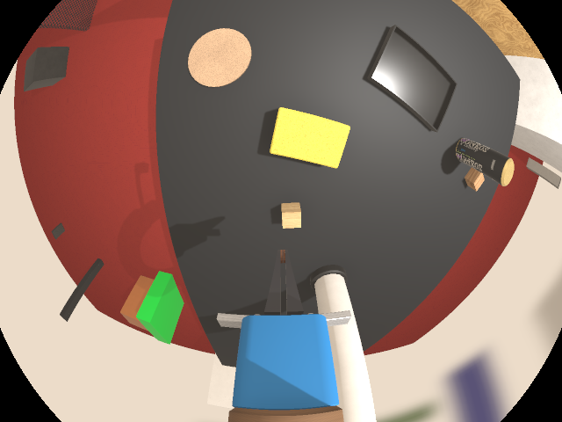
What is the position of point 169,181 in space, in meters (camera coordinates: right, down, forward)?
(-0.206, -0.054, 0.304)

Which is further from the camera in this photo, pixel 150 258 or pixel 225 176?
pixel 150 258

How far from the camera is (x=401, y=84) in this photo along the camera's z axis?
212 mm

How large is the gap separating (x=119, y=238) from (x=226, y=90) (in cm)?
206.4

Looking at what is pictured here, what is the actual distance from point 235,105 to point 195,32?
0.487ft

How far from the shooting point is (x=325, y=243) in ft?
1.24

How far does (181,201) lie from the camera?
0.33m

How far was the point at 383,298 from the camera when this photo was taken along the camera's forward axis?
0.51 meters

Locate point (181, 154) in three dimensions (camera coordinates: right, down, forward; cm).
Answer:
(-16.8, -9.5, 27.9)

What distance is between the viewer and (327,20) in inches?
6.70

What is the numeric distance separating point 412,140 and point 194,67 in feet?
1.23

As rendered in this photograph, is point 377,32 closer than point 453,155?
Yes

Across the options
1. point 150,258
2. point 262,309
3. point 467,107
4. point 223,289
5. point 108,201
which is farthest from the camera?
point 150,258

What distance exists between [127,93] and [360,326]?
1.86 meters

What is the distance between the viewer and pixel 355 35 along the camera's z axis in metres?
0.18

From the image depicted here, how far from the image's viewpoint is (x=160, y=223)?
1345 millimetres

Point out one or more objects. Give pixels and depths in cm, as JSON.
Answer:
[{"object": "sponge", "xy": [308, 137], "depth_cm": 23.8}, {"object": "cube", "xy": [291, 215], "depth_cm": 30.5}, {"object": "block", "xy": [474, 178], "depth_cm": 26.1}, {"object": "coaster", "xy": [219, 57], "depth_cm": 20.0}, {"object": "tray", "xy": [413, 77], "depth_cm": 20.2}, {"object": "can", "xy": [482, 161], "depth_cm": 19.1}]

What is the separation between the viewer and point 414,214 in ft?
1.12
